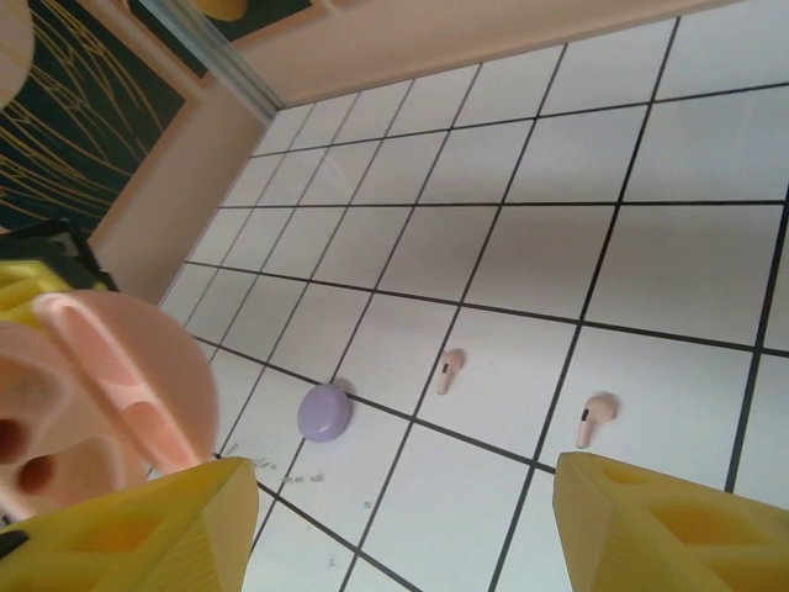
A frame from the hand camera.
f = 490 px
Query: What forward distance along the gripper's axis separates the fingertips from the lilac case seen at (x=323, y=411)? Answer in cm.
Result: 25.2 centimeters
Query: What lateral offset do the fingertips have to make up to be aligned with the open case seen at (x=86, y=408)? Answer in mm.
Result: Left 61 millimeters
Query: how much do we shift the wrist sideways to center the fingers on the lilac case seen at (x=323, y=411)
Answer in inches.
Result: Left 2.4 inches
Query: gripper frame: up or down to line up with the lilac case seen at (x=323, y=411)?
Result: Down
